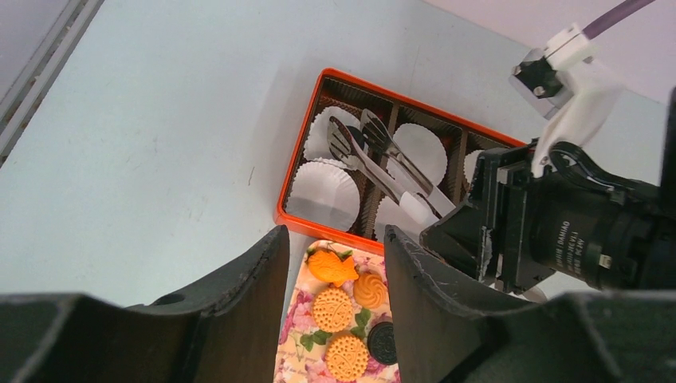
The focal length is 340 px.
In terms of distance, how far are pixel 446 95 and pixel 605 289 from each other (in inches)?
16.13

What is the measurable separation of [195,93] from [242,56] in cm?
8.4

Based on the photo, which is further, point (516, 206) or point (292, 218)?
point (292, 218)

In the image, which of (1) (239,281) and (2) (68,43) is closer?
(1) (239,281)

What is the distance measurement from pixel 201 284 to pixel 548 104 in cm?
20.3

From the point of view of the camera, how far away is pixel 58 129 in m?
0.38

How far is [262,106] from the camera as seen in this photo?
1.468 ft

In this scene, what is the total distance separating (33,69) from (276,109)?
28.8 centimetres

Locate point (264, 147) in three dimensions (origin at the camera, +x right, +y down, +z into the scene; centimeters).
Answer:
(-9.5, -5.7, 43.3)

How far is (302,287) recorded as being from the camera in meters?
0.39

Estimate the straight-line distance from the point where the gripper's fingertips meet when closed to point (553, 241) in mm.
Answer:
137

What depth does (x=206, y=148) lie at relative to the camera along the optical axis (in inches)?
16.27

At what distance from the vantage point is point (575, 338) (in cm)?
3.4

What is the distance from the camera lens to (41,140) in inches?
14.56

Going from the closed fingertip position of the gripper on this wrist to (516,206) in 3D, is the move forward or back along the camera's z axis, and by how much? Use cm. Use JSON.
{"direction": "forward", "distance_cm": 5.9}

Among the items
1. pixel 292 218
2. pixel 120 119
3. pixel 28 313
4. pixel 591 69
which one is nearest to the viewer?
pixel 28 313

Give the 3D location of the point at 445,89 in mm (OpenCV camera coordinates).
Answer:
(165, -161, 535)

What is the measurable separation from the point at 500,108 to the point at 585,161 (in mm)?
403

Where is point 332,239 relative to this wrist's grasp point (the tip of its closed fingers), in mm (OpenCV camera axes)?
(-7, 37, 252)

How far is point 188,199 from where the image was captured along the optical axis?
392 mm

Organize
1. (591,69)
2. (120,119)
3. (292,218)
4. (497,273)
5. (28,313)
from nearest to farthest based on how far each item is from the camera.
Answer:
(28,313) < (591,69) < (497,273) < (292,218) < (120,119)

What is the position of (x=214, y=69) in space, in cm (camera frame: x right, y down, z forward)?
(-16.4, -16.0, 44.5)

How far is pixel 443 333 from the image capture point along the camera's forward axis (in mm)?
64

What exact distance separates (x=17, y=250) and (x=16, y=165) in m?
0.09

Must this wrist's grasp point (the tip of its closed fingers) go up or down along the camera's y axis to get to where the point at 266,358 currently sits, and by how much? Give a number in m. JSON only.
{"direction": "down", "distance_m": 0.031}

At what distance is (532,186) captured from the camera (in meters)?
0.20

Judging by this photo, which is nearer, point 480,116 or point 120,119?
point 120,119
